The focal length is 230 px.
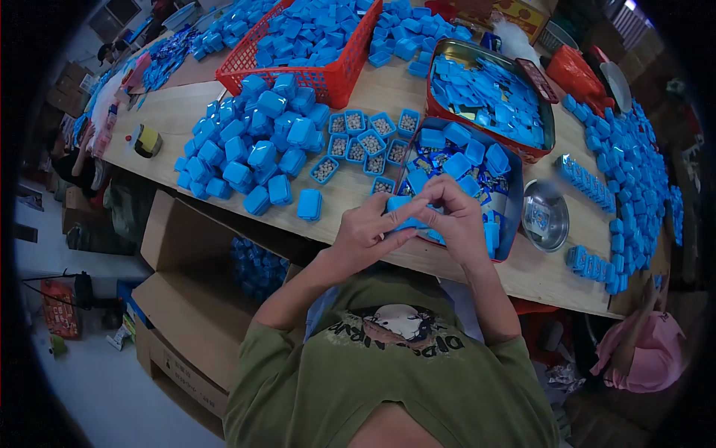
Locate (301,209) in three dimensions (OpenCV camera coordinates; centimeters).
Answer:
(-12.4, -4.1, 42.8)

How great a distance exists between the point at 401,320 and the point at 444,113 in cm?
41.0

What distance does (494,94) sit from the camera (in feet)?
1.502

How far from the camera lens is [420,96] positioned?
0.482 meters

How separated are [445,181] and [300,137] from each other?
0.293 m

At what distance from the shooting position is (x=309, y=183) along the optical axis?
0.477 m

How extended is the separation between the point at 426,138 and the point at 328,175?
227 mm

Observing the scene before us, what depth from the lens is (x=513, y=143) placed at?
0.408 m

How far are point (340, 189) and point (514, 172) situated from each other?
0.397 meters

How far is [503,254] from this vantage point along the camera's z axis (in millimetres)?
401

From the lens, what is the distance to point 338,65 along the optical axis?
0.366 m

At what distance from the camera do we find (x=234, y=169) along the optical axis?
39.5 cm

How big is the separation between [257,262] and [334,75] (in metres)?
0.982

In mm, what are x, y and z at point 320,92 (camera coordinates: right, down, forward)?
(-115, -341, 486)

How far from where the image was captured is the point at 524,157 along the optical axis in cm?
44.2

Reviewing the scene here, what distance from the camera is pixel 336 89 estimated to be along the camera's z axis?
0.435m

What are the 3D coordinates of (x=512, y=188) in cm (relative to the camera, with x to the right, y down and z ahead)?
(33.3, -9.6, 43.8)

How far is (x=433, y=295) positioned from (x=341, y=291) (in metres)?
0.198
